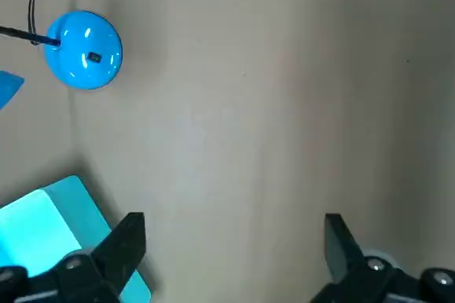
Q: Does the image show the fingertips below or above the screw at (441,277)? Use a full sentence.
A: In the image, the fingertips are above the screw at (441,277).
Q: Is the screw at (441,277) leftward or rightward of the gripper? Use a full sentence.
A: To grasp the screw at (441,277), the jaws have to slide right.
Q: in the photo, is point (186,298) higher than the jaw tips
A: No.
